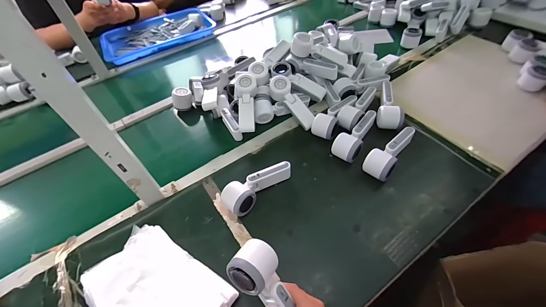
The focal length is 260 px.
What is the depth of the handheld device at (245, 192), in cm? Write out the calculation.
Edge pixels: (229, 209), (287, 161)
Physical span ≈ 16.6 cm
Span in pixels = √((287 − 229)² + (209 − 161)²) = 75 px
Depth = focal length × physical span ÷ span in pixels = 260 × 16.6 ÷ 75 = 57.5 cm
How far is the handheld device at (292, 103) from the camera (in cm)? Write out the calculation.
Edge pixels: (272, 77), (309, 129)
Physical span ≈ 17.4 cm
Span in pixels = √((309 − 272)² + (129 − 77)²) = 64 px
Depth = focal length × physical span ÷ span in pixels = 260 × 17.4 ÷ 64 = 70.7 cm
